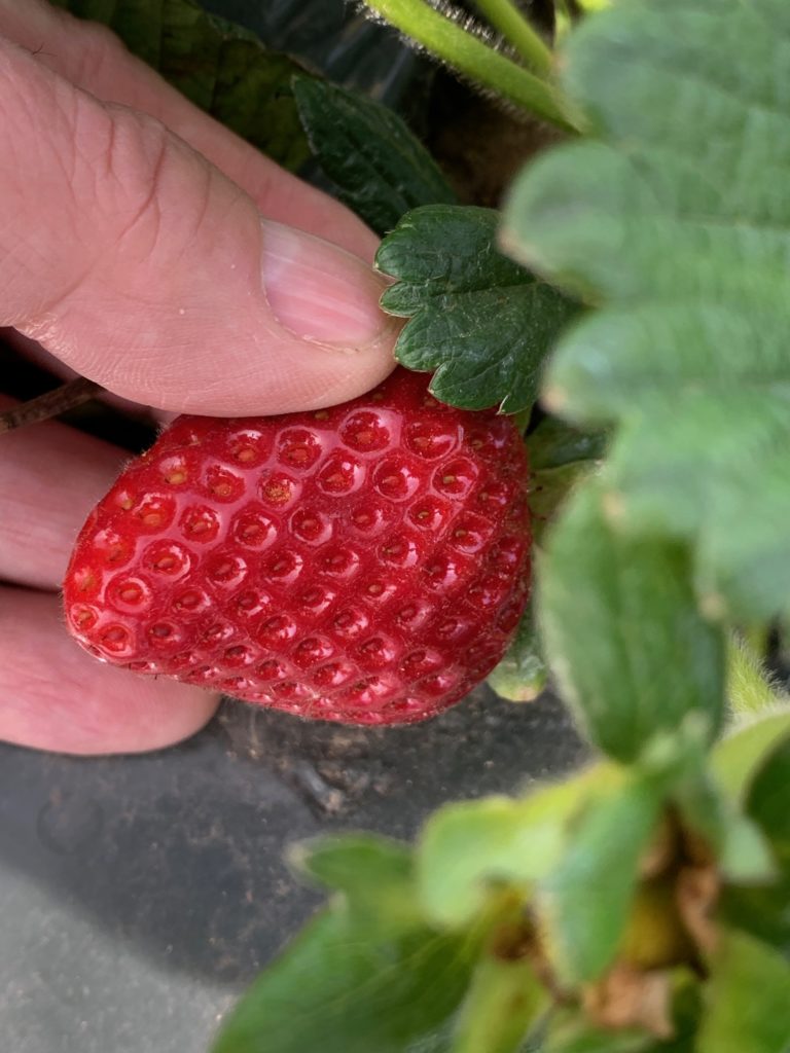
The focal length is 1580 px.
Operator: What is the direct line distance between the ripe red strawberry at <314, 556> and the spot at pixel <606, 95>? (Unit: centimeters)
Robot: Approximately 6.8 centimeters.
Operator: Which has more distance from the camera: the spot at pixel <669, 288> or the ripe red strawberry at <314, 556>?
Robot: The ripe red strawberry at <314, 556> is further away.
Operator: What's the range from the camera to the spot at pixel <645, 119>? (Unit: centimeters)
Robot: Roughly 12.2 centimeters from the viewpoint.
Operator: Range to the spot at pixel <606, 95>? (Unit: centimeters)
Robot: Approximately 12.3 centimeters.
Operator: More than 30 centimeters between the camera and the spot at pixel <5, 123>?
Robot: no
